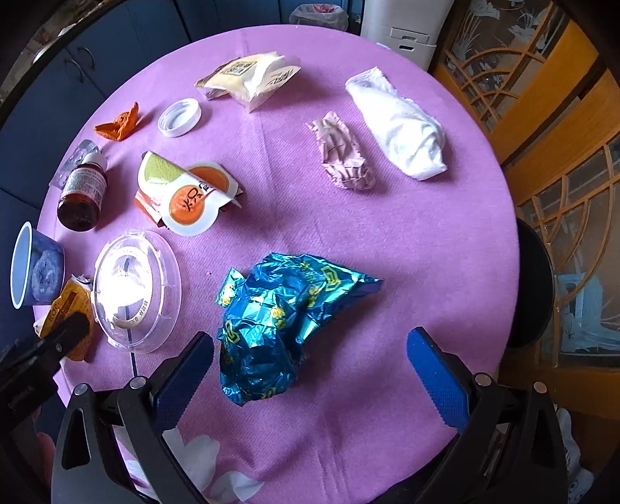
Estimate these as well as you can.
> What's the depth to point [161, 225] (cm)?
Roughly 10.9 cm.
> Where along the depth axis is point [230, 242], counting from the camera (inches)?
The camera is 5.3 in from point [230, 242].
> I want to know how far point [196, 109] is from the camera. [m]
Around 0.151 m.
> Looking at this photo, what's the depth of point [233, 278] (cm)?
Point [233, 278] sits about 12.4 cm away.
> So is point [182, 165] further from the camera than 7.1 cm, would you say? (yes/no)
yes
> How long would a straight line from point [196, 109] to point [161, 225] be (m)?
0.117 m
